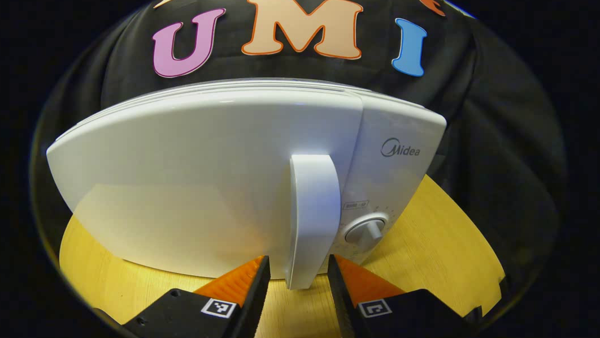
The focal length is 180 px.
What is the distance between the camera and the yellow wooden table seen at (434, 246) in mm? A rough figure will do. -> Around 245 millimeters.
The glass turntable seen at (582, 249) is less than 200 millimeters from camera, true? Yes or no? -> This image doesn't seem to have a glass turntable in it.
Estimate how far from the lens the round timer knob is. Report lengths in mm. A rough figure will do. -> The depth is 129 millimeters.
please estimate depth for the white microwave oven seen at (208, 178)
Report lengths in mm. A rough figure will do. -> Its depth is about 94 millimeters.
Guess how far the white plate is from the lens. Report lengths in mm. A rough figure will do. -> I can't answer that: there isn't a white plate in the photo.
